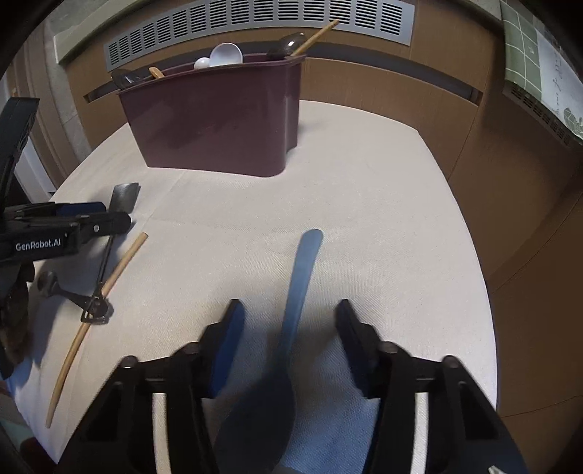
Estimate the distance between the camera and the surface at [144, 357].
~10.0 cm

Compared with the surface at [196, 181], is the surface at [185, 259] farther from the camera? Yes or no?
no

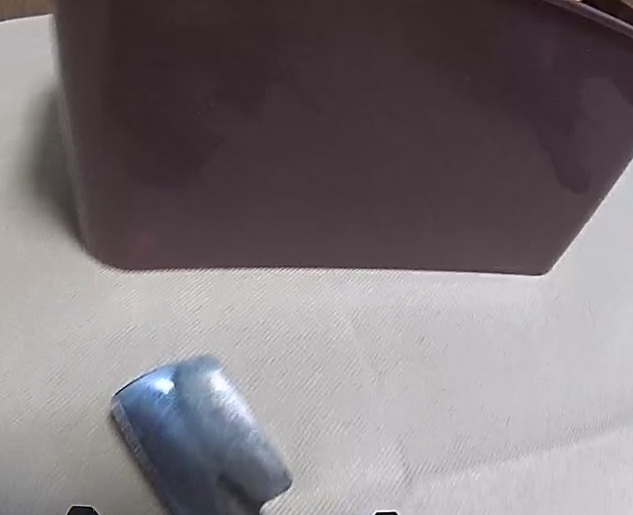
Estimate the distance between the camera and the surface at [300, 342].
~15.9 cm

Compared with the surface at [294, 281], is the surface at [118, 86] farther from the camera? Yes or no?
no

